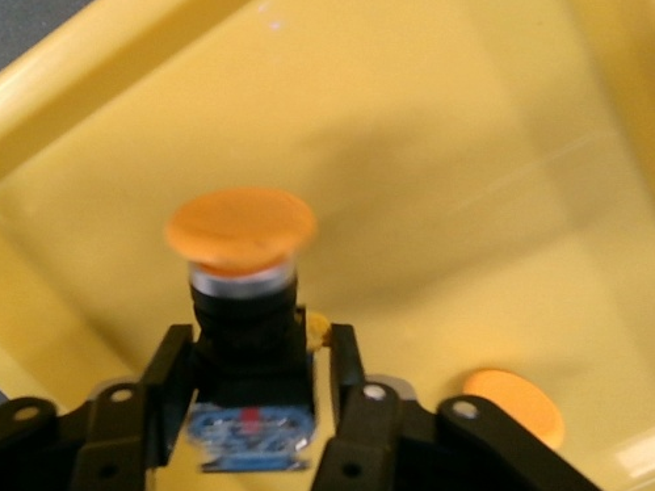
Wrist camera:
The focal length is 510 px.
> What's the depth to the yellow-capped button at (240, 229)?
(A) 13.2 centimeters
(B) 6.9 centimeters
(A)
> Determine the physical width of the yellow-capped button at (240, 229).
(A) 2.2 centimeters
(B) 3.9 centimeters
(B)
